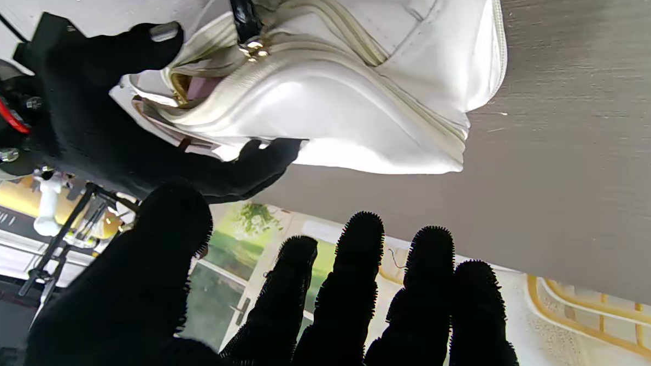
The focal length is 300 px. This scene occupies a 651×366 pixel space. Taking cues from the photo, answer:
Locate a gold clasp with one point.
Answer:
(253, 46)

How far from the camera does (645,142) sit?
0.194 m

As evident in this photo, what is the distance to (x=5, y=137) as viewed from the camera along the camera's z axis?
16.8 cm

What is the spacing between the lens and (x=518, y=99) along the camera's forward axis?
207mm

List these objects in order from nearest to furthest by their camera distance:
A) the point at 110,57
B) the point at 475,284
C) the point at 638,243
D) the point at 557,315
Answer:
the point at 475,284, the point at 110,57, the point at 638,243, the point at 557,315

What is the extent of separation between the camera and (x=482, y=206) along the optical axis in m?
0.357

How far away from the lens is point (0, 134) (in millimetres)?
167

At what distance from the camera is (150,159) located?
15.9 cm

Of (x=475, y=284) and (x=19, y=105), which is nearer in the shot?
(x=475, y=284)

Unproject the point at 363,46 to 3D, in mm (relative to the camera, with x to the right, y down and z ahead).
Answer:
(18, -67, 152)

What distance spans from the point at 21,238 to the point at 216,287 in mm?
1867

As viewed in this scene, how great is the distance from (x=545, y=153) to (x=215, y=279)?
816 millimetres

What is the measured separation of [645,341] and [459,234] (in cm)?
29.0

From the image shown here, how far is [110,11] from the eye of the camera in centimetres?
32.1

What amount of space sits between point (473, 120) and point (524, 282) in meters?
0.414

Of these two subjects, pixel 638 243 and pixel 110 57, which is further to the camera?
pixel 638 243

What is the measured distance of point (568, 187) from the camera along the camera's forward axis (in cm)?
26.2

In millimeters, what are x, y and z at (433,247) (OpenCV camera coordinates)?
(37, 23, 104)
